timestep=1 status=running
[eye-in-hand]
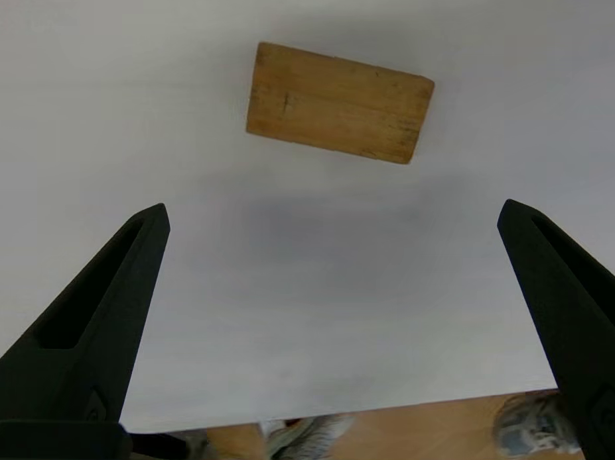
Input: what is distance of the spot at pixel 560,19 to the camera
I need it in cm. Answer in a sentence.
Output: That's 17.4 centimetres.
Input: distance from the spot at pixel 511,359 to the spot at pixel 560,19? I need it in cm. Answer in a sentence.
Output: I get 16.1 centimetres.
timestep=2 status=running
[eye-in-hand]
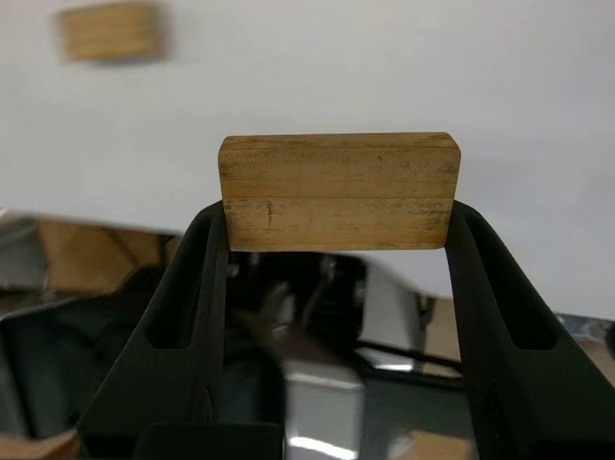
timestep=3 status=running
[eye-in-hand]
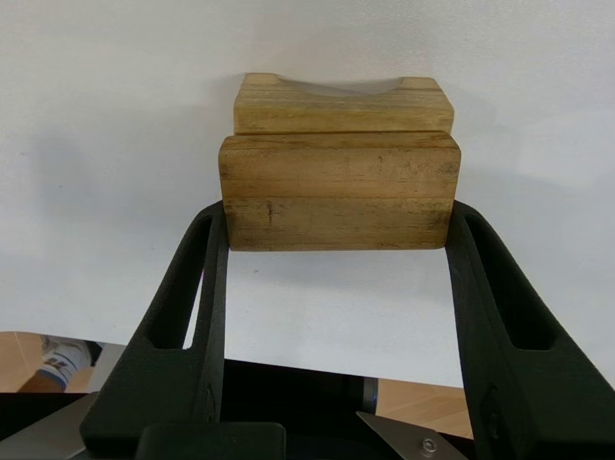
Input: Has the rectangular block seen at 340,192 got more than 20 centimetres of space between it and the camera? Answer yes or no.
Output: no
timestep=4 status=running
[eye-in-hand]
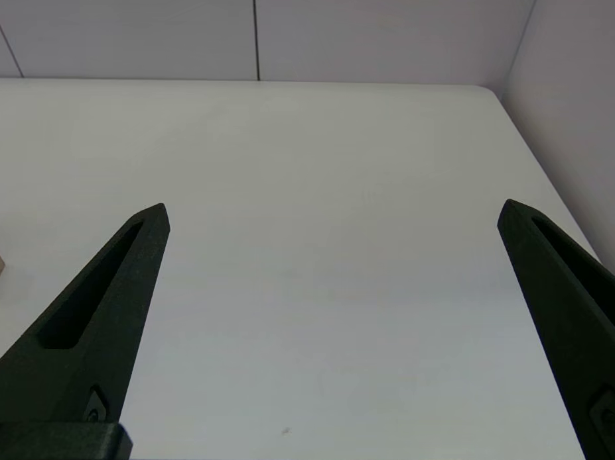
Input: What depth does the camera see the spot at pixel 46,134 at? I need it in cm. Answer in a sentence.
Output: It's about 56.1 centimetres away.
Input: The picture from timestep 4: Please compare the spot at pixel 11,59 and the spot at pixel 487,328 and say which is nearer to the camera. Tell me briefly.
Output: The spot at pixel 487,328, I think.
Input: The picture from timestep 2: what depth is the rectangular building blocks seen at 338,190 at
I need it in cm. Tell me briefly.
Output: Roughly 12.5 centimetres from the viewpoint.
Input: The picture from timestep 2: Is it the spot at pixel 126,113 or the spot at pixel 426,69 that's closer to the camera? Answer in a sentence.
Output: The closer one is the spot at pixel 426,69.
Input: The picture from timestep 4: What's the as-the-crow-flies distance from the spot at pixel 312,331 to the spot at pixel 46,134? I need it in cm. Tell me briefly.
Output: ~46.1 centimetres
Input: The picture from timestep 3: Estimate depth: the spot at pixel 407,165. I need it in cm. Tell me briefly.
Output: Looks like 12.1 centimetres.
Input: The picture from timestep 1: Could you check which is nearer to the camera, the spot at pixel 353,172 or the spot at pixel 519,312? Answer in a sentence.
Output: The spot at pixel 353,172 is closer to the camera.
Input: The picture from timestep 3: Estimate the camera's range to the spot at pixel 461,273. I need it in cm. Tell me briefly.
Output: Around 11.6 centimetres.
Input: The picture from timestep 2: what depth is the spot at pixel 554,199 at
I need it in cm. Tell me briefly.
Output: Close to 27.1 centimetres.
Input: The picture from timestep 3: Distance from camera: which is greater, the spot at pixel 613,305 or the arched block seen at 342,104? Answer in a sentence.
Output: The spot at pixel 613,305 lies farther out.
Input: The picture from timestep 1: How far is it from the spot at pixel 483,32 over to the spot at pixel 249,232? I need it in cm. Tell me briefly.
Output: ~13.1 centimetres
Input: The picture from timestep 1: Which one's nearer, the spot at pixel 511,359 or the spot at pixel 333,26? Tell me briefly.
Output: The spot at pixel 333,26, it seems.
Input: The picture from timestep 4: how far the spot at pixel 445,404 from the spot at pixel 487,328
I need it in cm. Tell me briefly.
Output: Somewhere around 8.6 centimetres.
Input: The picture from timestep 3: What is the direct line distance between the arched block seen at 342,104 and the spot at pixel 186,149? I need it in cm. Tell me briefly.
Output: Somewhere around 5.6 centimetres.
